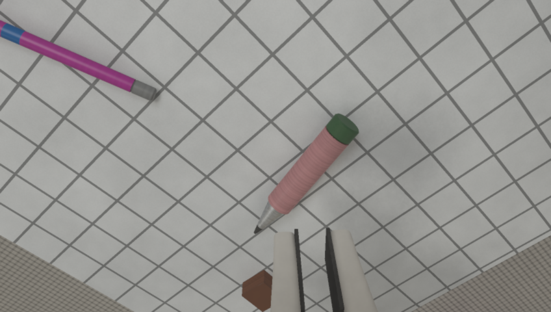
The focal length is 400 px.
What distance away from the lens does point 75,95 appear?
24.9 centimetres

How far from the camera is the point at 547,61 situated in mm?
243

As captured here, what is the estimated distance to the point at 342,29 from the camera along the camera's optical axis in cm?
23.1

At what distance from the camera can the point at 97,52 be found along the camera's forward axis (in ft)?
0.77

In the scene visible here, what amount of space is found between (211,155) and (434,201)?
16.6cm

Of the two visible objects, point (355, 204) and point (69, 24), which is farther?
point (355, 204)

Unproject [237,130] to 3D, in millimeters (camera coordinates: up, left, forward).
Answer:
(16, 25, 264)

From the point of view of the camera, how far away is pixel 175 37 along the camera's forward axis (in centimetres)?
23.2

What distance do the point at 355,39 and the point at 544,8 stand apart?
106mm

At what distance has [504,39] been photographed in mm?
236

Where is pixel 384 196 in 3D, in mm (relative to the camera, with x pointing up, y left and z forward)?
(-30, -79, 293)

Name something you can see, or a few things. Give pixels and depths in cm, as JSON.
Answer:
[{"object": "marker", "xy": [308, 168], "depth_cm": 25.8}, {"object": "pen", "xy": [76, 61], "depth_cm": 23.0}, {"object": "block", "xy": [258, 290], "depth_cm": 32.2}]

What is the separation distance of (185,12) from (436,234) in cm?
24.3

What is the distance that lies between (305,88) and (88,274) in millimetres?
235

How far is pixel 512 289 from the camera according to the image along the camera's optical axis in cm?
173.5

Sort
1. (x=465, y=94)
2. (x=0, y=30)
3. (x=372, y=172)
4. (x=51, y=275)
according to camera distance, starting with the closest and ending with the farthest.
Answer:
(x=0, y=30) → (x=465, y=94) → (x=372, y=172) → (x=51, y=275)

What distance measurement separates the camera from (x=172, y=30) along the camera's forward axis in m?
0.23
